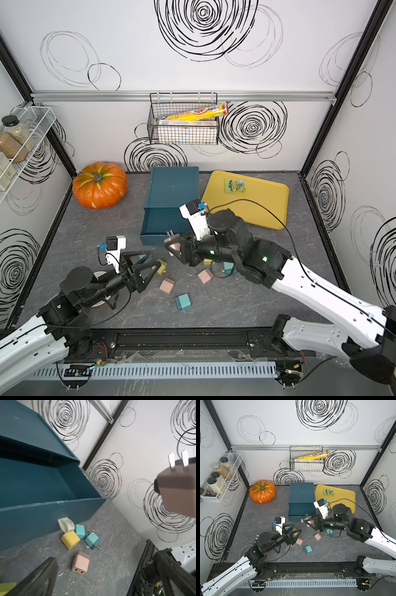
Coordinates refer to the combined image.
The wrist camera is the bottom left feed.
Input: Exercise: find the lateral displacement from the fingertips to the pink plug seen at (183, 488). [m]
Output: 0.071 meters right, more or less.
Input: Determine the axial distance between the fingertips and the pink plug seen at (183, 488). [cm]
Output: It's 3.5 centimeters.
